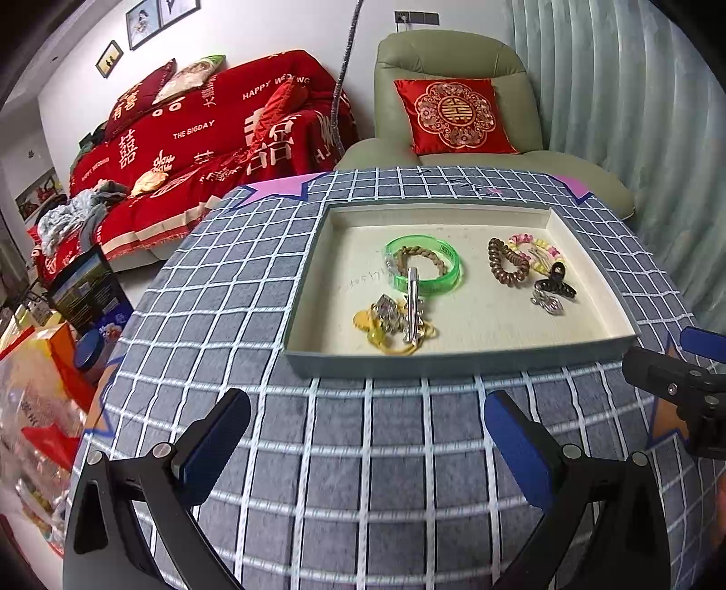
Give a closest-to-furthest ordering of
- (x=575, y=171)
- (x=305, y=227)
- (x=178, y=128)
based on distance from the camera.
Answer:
(x=305, y=227) < (x=575, y=171) < (x=178, y=128)

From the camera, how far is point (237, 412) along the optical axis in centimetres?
9.2

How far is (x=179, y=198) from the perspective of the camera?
2.956 ft

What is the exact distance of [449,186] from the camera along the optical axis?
1.326 feet

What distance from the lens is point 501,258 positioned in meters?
0.270

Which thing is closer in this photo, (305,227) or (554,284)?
(554,284)

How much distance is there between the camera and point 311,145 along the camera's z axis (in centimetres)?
77.5

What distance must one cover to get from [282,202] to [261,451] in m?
0.382

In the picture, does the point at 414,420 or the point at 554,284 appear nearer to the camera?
the point at 414,420

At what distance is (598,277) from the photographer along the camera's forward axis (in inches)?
8.37

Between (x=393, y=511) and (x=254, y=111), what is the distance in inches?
64.99

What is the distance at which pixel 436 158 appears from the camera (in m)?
0.835

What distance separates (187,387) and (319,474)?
0.140 meters

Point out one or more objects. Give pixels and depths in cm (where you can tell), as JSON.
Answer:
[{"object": "shallow cream tray", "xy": [458, 359], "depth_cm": 16.9}, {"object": "red sofa", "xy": [191, 141], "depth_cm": 117.8}, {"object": "green bangle", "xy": [424, 263]}, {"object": "brown coil tie", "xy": [507, 263]}, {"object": "grey checked tablecloth", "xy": [372, 454], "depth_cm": 16.1}, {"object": "red cushion", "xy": [452, 116], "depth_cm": 81.4}]

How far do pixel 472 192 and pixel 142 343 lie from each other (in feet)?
1.635

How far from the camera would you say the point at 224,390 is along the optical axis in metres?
0.199

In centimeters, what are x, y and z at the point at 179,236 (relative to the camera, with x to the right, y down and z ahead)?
(-80.7, -31.9, 98.3)

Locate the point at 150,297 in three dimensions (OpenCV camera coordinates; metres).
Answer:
(-0.286, -0.017, 0.291)
